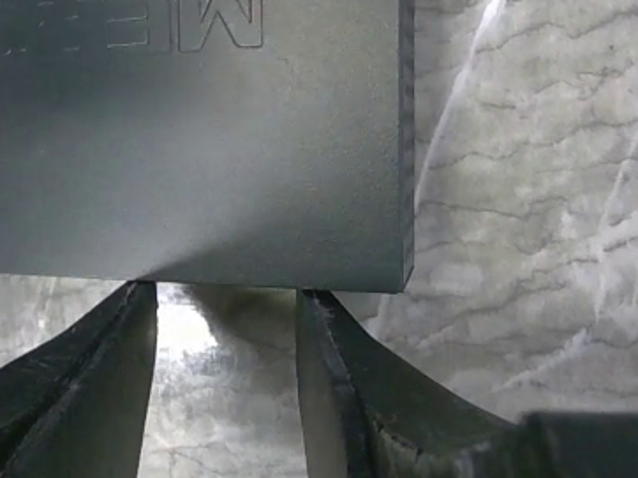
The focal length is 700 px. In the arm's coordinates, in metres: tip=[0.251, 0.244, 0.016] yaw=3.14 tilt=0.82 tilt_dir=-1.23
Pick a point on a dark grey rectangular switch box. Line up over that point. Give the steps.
Dark grey rectangular switch box: pixel (57, 20)
Where the gripper would land: (236, 287)
Gap right in the image ≈ -0.028 m
Gap up in the image ≈ 0.057 m
Image right, in the arm's axes = (cos(yaw), sin(yaw)) = (cos(3.14), sin(3.14)) = (-1.000, 0.002)
Image up, in the arm's axes = (-sin(yaw), cos(yaw)) = (-0.002, -1.000)
Move = gap right × image right + gap up × image up = -0.028 × (-1.000, 0.002) + 0.057 × (-0.002, -1.000) = (0.028, -0.057) m
New position = tip + move = (0.251, 0.244) + (0.028, -0.057) = (0.279, 0.187) m
Length of the move = √(0.028² + (-0.057)²) = 0.064 m
Lined up before moving (within 0.02 m)? 0.064 ≥ 0.02, so no
